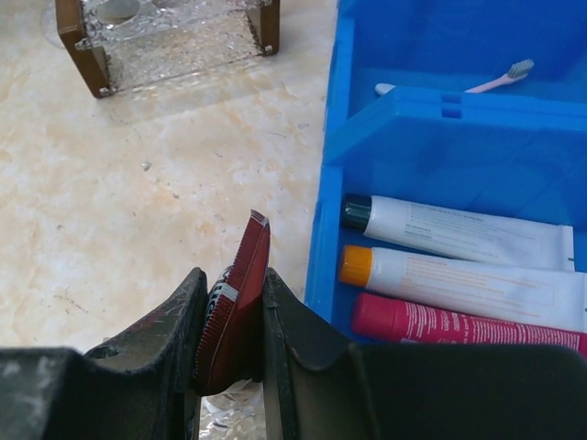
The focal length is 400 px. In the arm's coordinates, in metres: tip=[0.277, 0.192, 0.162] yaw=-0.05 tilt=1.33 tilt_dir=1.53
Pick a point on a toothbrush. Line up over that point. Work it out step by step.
Toothbrush: at (519, 69)
Spot straight below the gripper: (245, 344)
Error right in the image ~ 0.238 m
Error up in the image ~ 0.224 m
Image right, in the arm's axes = (cos(yaw), sin(yaw)) = (cos(-0.05), sin(-0.05)) = (0.999, -0.050)
Image up, in the arm's axes = (-sin(yaw), cos(yaw)) = (0.050, 0.999)
Move = error right * image right + error up * image up = 0.238 * (0.999, -0.050) + 0.224 * (0.050, 0.999) = (0.249, 0.212) m
Goal = tip + move = (0.277, 0.192) + (0.249, 0.212) = (0.526, 0.404) m
Distance to move = sqrt(0.249**2 + 0.212**2) = 0.327 m
Already lined up (within 0.02 m)? 0.327 >= 0.02, so no
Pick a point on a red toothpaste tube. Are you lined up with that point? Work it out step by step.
Red toothpaste tube: at (387, 320)
Spot straight below the gripper: (245, 344)
Error right in the image ~ 0.092 m
Error up in the image ~ 0.010 m
Image right, in the arm's axes = (cos(yaw), sin(yaw)) = (cos(-0.05), sin(-0.05)) = (0.999, -0.050)
Image up, in the arm's axes = (-sin(yaw), cos(yaw)) = (0.050, 0.999)
Move = error right * image right + error up * image up = 0.092 * (0.999, -0.050) + 0.010 * (0.050, 0.999) = (0.092, 0.005) m
Goal = tip + move = (0.277, 0.192) + (0.092, 0.005) = (0.369, 0.197) m
Distance to move = sqrt(0.092**2 + 0.005**2) = 0.092 m
Lined up (within 0.02 m)? 0.092 >= 0.02, so no
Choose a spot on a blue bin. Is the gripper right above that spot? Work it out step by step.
Blue bin: at (452, 150)
Spot straight below the gripper: (245, 344)
Error right in the image ~ 0.128 m
Error up in the image ~ 0.100 m
Image right, in the arm's axes = (cos(yaw), sin(yaw)) = (cos(-0.05), sin(-0.05)) = (0.999, -0.050)
Image up, in the arm's axes = (-sin(yaw), cos(yaw)) = (0.050, 0.999)
Move = error right * image right + error up * image up = 0.128 * (0.999, -0.050) + 0.100 * (0.050, 0.999) = (0.133, 0.093) m
Goal = tip + move = (0.277, 0.192) + (0.133, 0.093) = (0.410, 0.285) m
Distance to move = sqrt(0.133**2 + 0.093**2) = 0.162 m
Lined up (within 0.02 m)? 0.162 >= 0.02, so no
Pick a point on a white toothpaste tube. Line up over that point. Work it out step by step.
White toothpaste tube: at (460, 234)
Spot straight below the gripper: (245, 344)
Error right in the image ~ 0.153 m
Error up in the image ~ 0.070 m
Image right, in the arm's axes = (cos(yaw), sin(yaw)) = (cos(-0.05), sin(-0.05)) = (0.999, -0.050)
Image up, in the arm's axes = (-sin(yaw), cos(yaw)) = (0.050, 0.999)
Move = error right * image right + error up * image up = 0.153 * (0.999, -0.050) + 0.070 * (0.050, 0.999) = (0.156, 0.062) m
Goal = tip + move = (0.277, 0.192) + (0.156, 0.062) = (0.433, 0.254) m
Distance to move = sqrt(0.156**2 + 0.062**2) = 0.168 m
Already lined up (within 0.02 m)? 0.168 >= 0.02, so no
